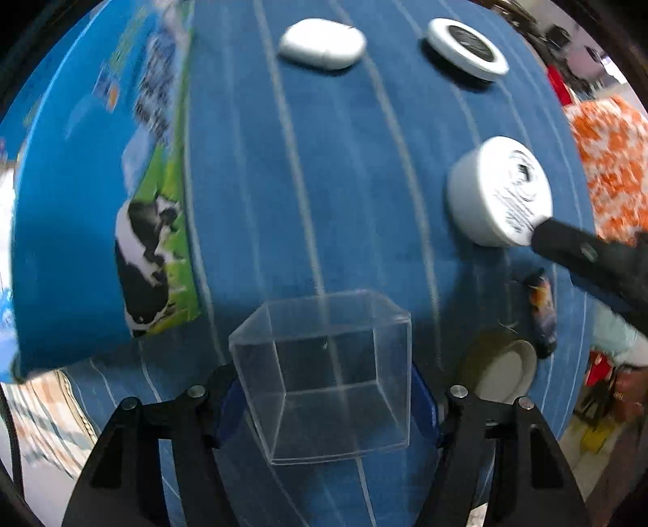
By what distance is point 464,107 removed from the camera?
13.8cm

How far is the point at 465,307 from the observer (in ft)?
0.48

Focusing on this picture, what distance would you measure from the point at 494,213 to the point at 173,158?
0.603ft

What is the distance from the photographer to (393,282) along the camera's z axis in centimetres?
14.4

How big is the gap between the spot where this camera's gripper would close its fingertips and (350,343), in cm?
2.2

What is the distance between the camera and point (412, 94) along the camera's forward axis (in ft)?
0.44

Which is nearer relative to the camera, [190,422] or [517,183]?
[190,422]

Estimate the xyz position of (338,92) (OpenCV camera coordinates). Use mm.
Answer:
(8, -123, 133)

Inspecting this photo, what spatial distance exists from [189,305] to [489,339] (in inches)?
7.79

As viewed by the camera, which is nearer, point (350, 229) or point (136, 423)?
point (136, 423)

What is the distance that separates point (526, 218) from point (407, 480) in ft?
0.75

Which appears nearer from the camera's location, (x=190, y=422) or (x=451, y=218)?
(x=190, y=422)

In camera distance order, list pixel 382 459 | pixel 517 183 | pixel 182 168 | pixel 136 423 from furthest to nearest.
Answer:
pixel 382 459 → pixel 182 168 → pixel 517 183 → pixel 136 423

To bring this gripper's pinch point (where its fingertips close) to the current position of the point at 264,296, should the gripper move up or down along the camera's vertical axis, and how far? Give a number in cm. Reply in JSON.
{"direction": "up", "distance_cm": 2.3}

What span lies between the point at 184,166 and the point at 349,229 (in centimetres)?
11.5

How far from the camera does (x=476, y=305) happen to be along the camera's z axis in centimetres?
14.8

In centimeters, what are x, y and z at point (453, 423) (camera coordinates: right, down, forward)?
(4.1, 4.7, 6.1)

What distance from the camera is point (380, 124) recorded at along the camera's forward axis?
13.6cm

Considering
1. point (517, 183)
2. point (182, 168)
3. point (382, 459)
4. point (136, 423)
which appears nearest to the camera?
point (136, 423)

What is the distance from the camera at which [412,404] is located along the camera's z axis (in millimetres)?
83

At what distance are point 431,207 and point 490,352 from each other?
10.6 cm

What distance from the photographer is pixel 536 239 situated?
0.351ft

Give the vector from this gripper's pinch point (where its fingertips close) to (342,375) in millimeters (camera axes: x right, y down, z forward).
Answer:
(11, 27, 16)

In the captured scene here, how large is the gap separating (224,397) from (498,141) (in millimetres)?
183

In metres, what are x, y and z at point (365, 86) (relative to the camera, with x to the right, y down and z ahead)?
(0.027, -0.131, 0.133)

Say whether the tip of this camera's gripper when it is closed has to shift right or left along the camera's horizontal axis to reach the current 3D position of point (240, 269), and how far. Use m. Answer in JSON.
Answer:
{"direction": "left", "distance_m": 0.049}

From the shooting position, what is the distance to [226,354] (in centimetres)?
14.1
